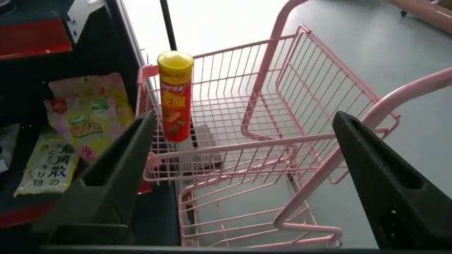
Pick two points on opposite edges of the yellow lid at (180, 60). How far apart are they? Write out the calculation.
Real size ~ 6.6 cm
Opposite edges: (157, 60), (193, 60)
Apparent size = 193 - 157 = 36 px
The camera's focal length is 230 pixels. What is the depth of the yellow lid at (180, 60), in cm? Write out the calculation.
Distance from the camera = focal length * real size / apparent size = 230 * 6.6 / 36 = 42.2 cm
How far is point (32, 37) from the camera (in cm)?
31.1
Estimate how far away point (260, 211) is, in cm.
108.3
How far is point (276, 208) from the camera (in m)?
1.086
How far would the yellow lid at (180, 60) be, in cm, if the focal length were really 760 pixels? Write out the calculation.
Distance from the camera = focal length * real size / apparent size = 760 * 6.6 / 36 = 139.3 cm
